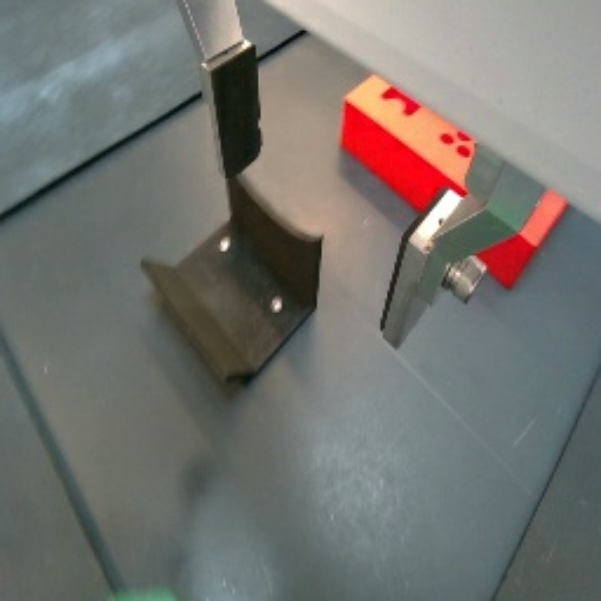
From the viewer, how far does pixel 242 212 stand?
354mm

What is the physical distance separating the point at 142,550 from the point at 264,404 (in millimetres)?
116

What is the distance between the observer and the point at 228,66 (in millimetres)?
138

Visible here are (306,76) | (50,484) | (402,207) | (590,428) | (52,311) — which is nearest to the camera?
(50,484)

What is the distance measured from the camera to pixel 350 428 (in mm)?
296

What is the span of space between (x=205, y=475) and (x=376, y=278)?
208 millimetres

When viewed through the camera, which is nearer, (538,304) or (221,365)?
(221,365)

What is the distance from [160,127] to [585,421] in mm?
497

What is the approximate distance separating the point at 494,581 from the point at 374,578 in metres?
0.083

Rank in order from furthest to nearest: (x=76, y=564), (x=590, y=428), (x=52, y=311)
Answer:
(x=52, y=311), (x=590, y=428), (x=76, y=564)

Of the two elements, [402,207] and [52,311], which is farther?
[402,207]

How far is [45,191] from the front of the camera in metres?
0.409

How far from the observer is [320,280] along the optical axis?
361 millimetres

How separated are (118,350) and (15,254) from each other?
15.2cm

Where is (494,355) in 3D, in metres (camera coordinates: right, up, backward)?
(0.180, -0.037, -0.327)

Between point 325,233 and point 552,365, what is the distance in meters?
0.230

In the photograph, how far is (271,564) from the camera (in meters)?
0.252

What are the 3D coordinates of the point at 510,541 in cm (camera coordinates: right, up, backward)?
(15.6, -13.0, -26.1)

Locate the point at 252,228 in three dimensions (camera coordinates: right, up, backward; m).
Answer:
(-0.040, 0.052, -0.355)

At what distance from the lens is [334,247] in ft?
1.245

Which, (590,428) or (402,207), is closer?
(590,428)

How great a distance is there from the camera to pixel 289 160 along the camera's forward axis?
0.438m

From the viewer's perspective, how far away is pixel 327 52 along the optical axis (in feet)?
1.795
